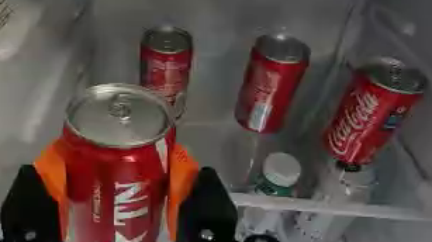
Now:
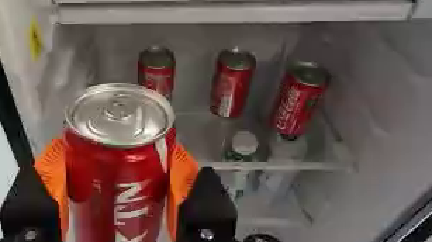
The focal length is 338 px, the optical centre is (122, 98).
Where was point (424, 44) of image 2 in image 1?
out of view
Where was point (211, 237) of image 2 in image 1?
on the gripper
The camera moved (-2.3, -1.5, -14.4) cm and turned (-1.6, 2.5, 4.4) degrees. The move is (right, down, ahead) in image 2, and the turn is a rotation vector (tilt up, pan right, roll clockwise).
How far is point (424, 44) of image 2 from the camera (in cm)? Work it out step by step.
Same point in image 1: out of view, so can't triangulate
Depth ≈ 35.3 cm
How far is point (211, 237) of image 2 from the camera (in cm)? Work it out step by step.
Same point in image 1: it moves with the camera, so can't triangulate
Depth ≈ 12.8 cm
